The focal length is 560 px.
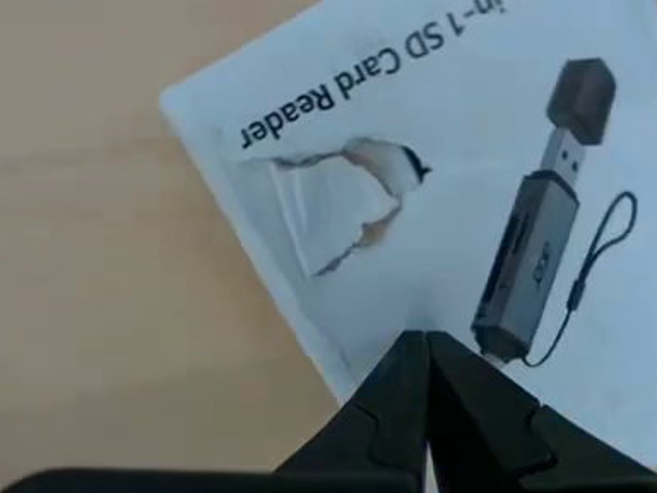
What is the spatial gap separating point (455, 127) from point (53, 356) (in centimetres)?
9.3

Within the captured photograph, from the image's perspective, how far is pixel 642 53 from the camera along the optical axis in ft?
0.352

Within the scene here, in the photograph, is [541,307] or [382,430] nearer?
[382,430]

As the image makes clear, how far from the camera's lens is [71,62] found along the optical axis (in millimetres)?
102

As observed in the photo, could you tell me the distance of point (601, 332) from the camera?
11.7 centimetres

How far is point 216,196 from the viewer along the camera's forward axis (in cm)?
10.8

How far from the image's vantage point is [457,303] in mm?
114

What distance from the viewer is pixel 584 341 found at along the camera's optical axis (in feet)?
0.384

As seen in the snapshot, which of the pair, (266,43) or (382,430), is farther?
(266,43)

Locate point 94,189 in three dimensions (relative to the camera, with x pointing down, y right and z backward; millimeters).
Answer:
(-11, -44, -107)

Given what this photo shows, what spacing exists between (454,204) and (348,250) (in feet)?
0.076

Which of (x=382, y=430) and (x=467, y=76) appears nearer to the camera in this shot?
(x=382, y=430)

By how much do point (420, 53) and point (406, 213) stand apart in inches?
1.19

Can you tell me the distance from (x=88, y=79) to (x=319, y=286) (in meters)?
0.057

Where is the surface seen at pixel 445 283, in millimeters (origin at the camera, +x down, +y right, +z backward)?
(8, 24, -113)

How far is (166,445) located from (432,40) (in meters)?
0.100

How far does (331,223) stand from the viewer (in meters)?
0.109

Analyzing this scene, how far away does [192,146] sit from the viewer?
106mm

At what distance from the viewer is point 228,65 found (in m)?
0.103

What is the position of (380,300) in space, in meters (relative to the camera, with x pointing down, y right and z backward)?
(0.011, 0.011, -0.113)
